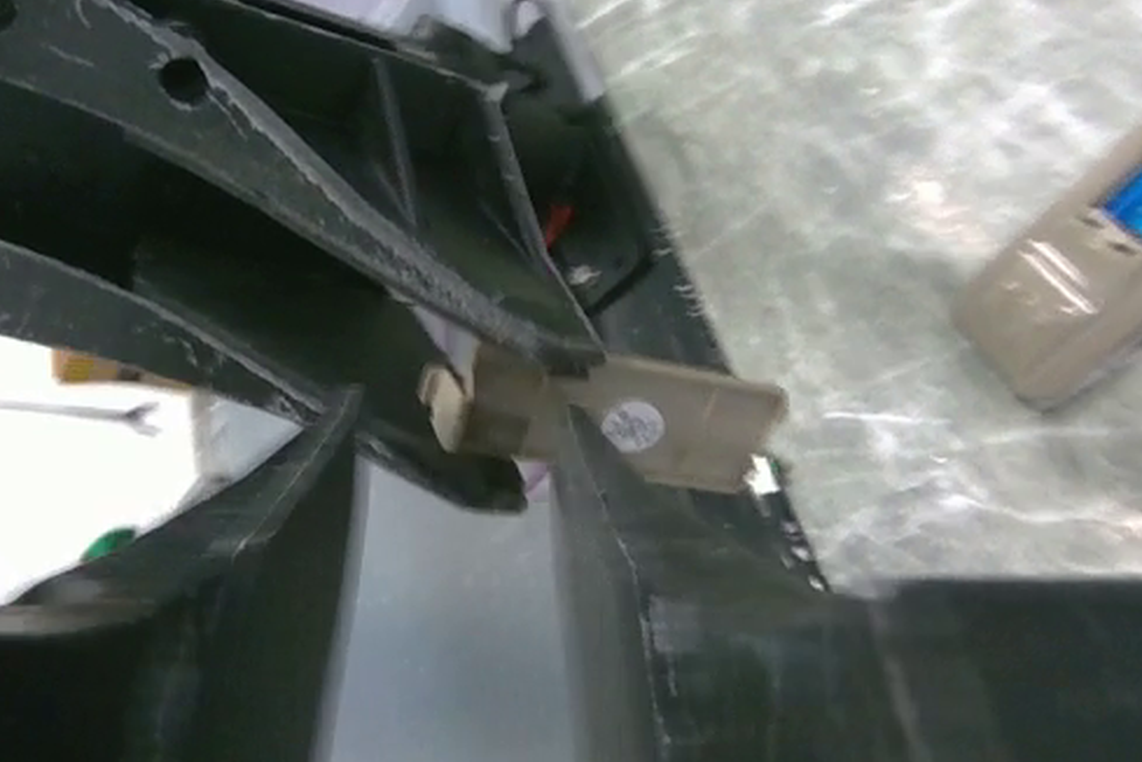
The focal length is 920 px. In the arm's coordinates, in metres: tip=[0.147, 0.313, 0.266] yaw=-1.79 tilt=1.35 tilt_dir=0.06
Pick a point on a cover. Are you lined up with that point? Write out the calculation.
Cover: pixel (683, 419)
Spot straight below the gripper: (490, 428)
Error right in the image ≈ 0.018 m
Error up in the image ≈ 0.002 m
Image right, in the arm's axes = (cos(yaw), sin(yaw)) = (cos(-1.79), sin(-1.79)) = (-0.217, -0.976)
Image up, in the arm's axes = (-sin(yaw), cos(yaw)) = (0.976, -0.217)
Move = error right × image right + error up × image up = 0.018 × (-0.217, -0.976) + 0.002 × (0.976, -0.217) = (-0.002, -0.018) m
Target = tip + move = (0.147, 0.313) + (-0.002, -0.018) = (0.145, 0.295) m
Length of the move = √((-0.002)² + (-0.018)²) = 0.018 m
Lined up (within 0.02 m)? 0.018 < 0.02, so yes
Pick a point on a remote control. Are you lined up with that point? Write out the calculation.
Remote control: pixel (1103, 255)
Spot straight below the gripper: (490, 428)
Error right in the image ≈ 0.029 m
Error up in the image ≈ 0.080 m
Image right, in the arm's axes = (cos(yaw), sin(yaw)) = (cos(-1.79), sin(-1.79)) = (-0.217, -0.976)
Image up, in the arm's axes = (-sin(yaw), cos(yaw)) = (0.976, -0.217)
Move = error right × image right + error up × image up = 0.029 × (-0.217, -0.976) + 0.080 × (0.976, -0.217) = (0.072, -0.046) m
Target = tip + move = (0.147, 0.313) + (0.072, -0.046) = (0.219, 0.267) m
Length of the move = √(0.072² + (-0.046)²) = 0.085 m
Lined up (within 0.02 m)? 0.085 ≥ 0.02, so no
